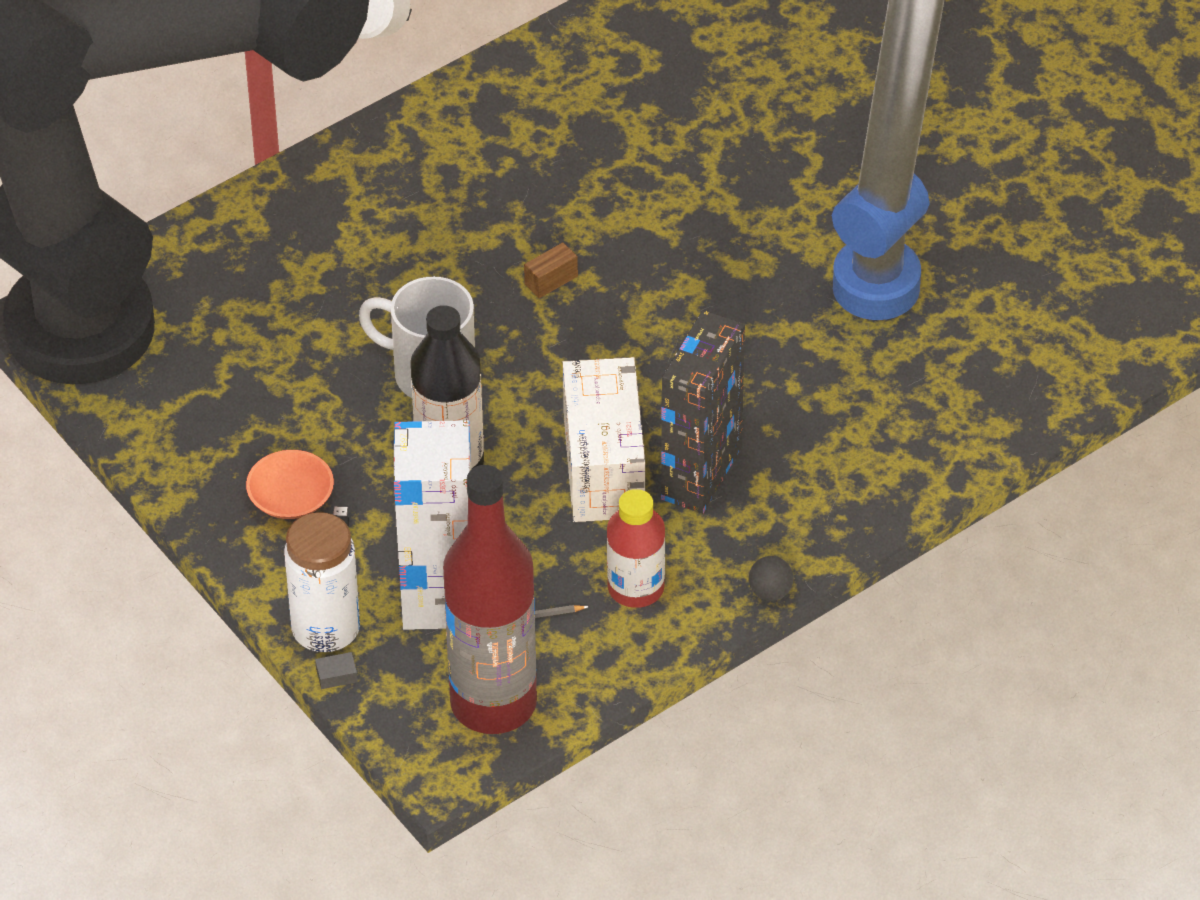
depth of the box at (602,435): 4.19 m
camera depth of the bowl at (289,484): 4.25 m
the spot at pixel (53,316) observed depth: 4.31 m
the spot at pixel (408,383) distance from viewpoint: 4.31 m
camera-to-bottle at (448,377) distance: 4.15 m
